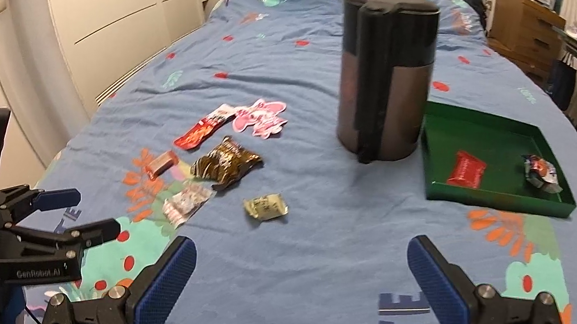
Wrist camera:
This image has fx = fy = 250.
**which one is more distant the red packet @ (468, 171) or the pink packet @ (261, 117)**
the pink packet

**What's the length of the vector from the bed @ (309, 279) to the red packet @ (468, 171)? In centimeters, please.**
28.1 cm

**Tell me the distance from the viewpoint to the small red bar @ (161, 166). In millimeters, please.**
380 mm

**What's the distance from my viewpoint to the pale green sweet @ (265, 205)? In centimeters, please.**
30.0 cm

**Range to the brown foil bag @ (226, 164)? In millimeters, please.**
343 mm

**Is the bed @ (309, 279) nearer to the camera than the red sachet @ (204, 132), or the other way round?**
the bed

